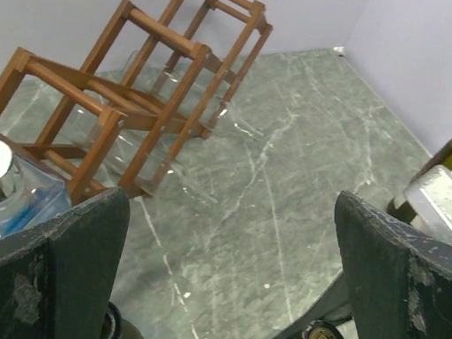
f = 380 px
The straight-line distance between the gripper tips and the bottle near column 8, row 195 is 0.154 meters.
